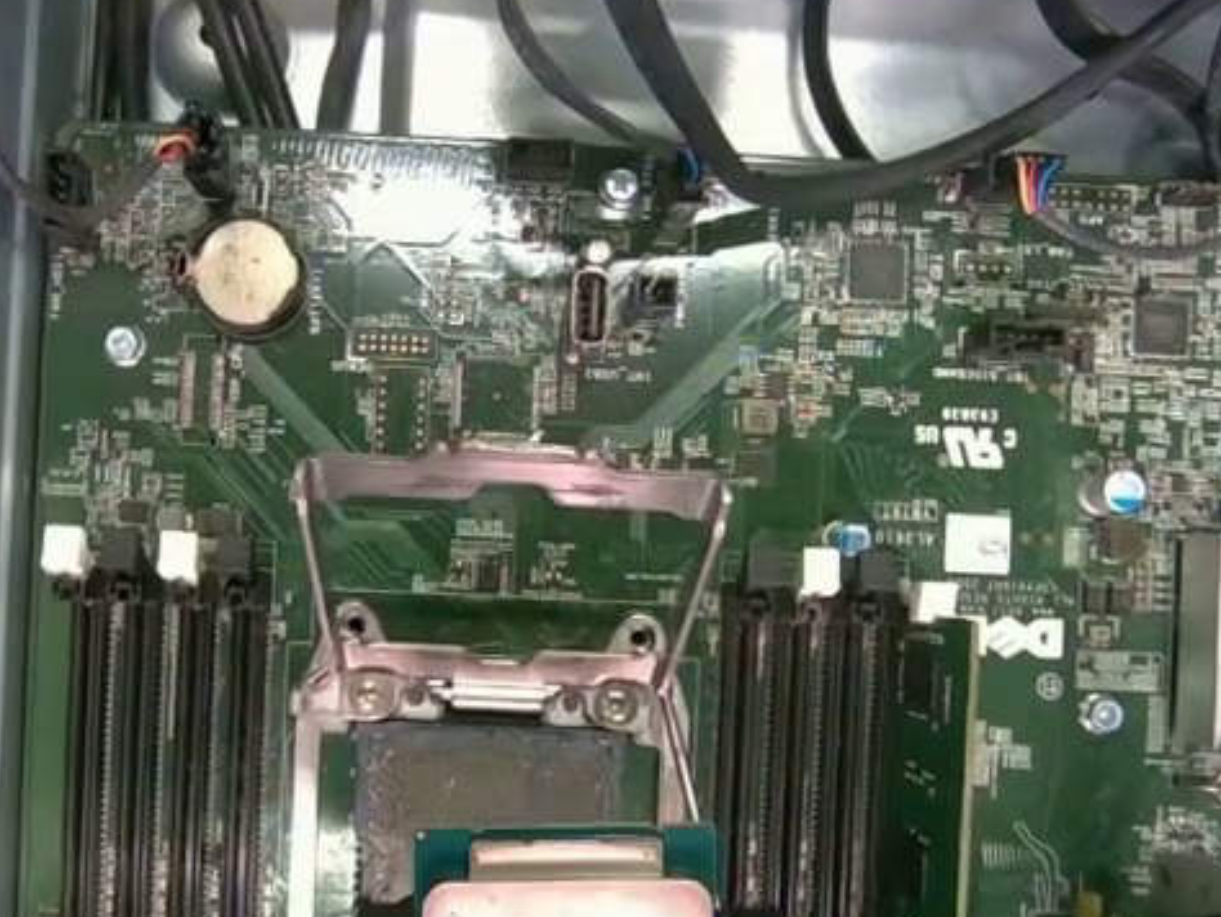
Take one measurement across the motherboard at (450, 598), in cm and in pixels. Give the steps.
True size ≈ 22.7 cm
Opposite edges: (34, 598), (1181, 598)
Apparent size = 1181 − 34 = 1147 px
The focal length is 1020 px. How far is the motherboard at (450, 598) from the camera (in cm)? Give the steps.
Depth = focal length × true size ÷ apparent size = 1020 × 22.7 ÷ 1147 = 20.2 cm
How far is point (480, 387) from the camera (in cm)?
20.0
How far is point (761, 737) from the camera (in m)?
0.20
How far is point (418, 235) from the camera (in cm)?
20.0
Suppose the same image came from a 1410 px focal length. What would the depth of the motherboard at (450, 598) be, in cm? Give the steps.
Depth = focal length × true size ÷ apparent size = 1410 × 22.7 ÷ 1147 = 27.9 cm
